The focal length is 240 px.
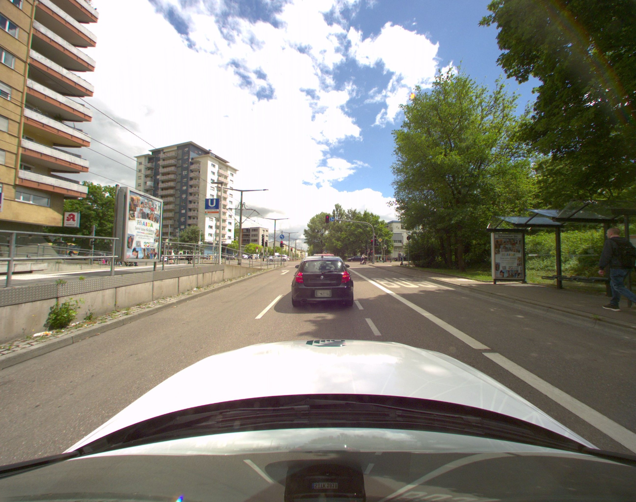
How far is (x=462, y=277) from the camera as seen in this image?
12.8 meters

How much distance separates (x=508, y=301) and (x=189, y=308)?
9.17 meters

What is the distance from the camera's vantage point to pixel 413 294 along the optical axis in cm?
832

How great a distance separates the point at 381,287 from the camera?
1005 centimetres

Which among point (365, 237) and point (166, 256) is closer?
point (166, 256)

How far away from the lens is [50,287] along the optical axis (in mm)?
4237

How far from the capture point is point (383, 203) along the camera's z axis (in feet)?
59.1

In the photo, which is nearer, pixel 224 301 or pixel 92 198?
pixel 224 301

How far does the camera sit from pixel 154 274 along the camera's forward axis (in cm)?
687

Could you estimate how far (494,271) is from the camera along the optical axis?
10.3m

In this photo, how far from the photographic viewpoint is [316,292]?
20.1ft

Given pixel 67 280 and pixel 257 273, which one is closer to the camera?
pixel 67 280

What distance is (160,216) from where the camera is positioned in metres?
7.17

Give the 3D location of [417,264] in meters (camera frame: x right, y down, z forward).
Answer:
(9.05, 1.45, 22.73)

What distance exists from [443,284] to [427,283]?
2.18ft

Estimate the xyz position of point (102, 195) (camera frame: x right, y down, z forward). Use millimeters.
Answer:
(-29399, -7179, 31881)

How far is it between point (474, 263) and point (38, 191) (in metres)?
40.0

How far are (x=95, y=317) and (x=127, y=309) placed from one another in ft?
2.53

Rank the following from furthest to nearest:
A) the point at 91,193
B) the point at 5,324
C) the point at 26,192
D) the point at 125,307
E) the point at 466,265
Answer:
the point at 91,193 → the point at 26,192 → the point at 466,265 → the point at 125,307 → the point at 5,324

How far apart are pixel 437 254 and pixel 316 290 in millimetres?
18528

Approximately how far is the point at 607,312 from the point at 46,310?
1114cm

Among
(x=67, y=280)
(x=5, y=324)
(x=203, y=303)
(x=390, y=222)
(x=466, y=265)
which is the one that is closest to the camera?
(x=5, y=324)

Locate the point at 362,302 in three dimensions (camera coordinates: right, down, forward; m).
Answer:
(1.17, 1.54, 7.02)
